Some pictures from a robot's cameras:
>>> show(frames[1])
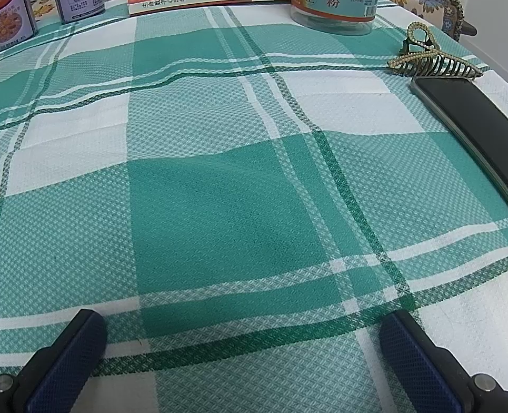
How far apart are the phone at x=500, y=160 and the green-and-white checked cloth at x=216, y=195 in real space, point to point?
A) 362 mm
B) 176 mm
B
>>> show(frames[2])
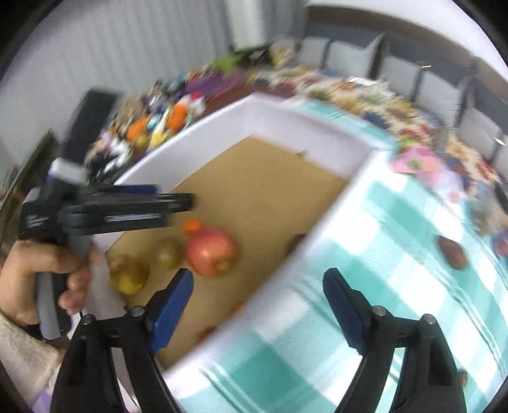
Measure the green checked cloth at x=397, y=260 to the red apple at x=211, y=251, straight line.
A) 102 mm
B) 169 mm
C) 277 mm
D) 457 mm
C
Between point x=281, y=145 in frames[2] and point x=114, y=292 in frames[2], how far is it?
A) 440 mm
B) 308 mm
A
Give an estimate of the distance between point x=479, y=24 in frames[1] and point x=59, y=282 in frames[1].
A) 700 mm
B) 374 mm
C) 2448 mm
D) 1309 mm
C
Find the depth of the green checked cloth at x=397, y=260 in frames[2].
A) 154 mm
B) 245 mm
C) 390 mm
B
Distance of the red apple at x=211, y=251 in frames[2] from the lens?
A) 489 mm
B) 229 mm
B
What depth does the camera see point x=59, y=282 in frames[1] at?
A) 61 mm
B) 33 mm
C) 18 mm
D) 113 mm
D
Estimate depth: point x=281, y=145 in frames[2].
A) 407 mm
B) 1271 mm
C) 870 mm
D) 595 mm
A
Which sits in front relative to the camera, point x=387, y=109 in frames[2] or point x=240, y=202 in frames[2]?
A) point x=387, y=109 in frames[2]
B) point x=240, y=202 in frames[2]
B
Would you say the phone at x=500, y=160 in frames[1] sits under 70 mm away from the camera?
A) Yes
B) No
B
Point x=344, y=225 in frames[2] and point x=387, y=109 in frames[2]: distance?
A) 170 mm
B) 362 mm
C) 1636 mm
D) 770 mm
D
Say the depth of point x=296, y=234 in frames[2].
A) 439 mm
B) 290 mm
B
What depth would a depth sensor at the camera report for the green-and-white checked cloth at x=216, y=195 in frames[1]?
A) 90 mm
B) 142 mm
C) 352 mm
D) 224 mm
B
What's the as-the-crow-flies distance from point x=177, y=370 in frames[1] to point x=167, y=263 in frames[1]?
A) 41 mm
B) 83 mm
A
